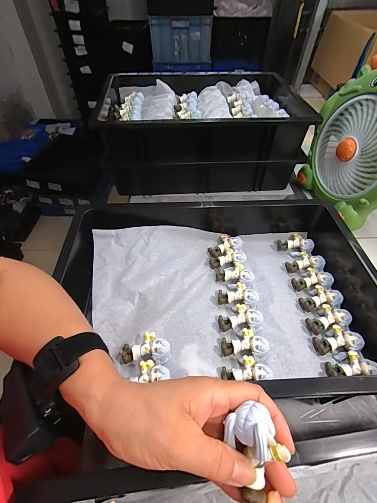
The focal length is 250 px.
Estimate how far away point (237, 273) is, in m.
0.421
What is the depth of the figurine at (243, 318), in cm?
37.4
